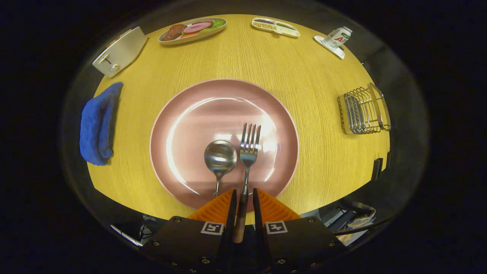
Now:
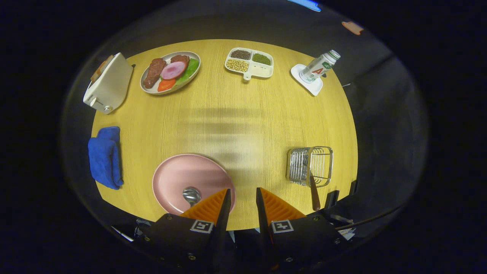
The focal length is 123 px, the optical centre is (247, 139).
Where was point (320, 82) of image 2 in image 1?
[342, 51]
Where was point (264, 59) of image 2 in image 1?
[288, 27]
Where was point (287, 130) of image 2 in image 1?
[330, 79]
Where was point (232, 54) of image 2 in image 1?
[256, 20]
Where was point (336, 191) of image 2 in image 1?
[380, 159]
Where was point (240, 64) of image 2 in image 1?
[267, 25]
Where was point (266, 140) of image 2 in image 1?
[316, 83]
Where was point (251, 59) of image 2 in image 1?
[276, 24]
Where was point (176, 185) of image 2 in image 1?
[192, 144]
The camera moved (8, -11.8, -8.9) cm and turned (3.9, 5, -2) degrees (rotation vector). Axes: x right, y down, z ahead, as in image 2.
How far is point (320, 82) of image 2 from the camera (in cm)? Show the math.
In image 1: (342, 51)
Lens distortion: too large to triangulate
Depth by eye ≈ 38.8 cm
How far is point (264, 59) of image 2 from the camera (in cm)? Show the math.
In image 1: (288, 27)
Lens distortion: too large to triangulate
Depth by eye ≈ 34.2 cm
